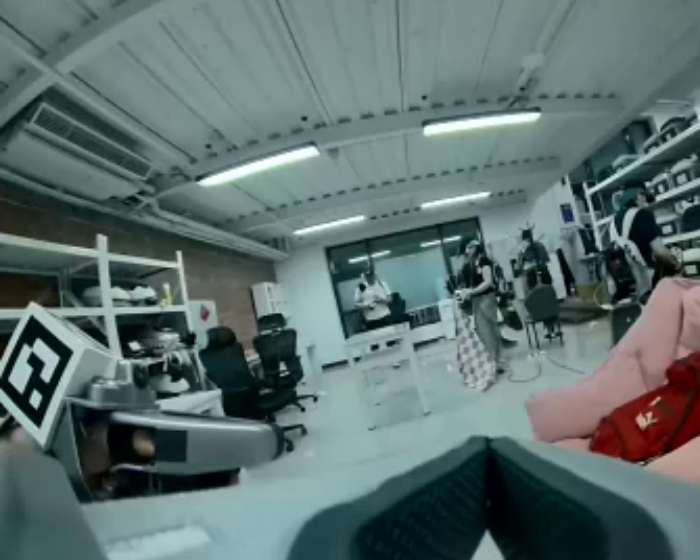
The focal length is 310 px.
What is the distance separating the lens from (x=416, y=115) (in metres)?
3.070

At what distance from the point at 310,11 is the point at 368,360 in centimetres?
278.4

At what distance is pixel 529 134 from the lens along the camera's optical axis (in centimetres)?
365.1

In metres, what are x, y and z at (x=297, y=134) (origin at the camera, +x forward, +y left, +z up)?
(3.321, 0.597, 1.467)

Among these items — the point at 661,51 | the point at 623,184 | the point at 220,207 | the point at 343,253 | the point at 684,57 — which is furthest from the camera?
the point at 343,253

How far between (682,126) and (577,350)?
104.51 inches

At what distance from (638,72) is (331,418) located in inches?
200.20

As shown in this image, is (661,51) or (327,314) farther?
(327,314)

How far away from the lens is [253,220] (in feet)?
17.751

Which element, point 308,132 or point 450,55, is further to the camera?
point 308,132

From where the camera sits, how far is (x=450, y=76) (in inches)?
100.12

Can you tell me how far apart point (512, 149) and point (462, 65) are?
2.244 meters

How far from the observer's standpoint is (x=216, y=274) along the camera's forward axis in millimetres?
5254

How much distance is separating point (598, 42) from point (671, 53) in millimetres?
873

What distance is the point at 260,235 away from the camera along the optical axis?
19.062 feet

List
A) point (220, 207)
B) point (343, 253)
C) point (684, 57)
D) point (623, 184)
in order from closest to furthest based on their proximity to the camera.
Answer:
point (684, 57), point (623, 184), point (220, 207), point (343, 253)

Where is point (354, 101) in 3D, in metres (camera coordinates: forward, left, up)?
(2.885, 0.051, 1.654)

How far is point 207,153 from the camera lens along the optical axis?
3.415 m

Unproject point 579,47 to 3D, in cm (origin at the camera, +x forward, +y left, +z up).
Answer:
(195.1, -180.1, 215.8)

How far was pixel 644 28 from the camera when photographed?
59.82 inches

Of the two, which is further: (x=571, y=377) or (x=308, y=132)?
(x=308, y=132)

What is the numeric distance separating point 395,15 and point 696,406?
8.682 ft

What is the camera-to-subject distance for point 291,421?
369.5 centimetres
